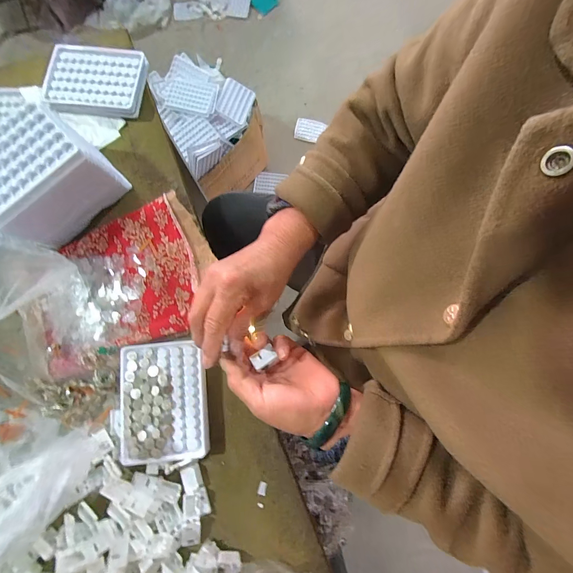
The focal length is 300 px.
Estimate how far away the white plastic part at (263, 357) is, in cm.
30.3
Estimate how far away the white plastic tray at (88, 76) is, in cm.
42.1
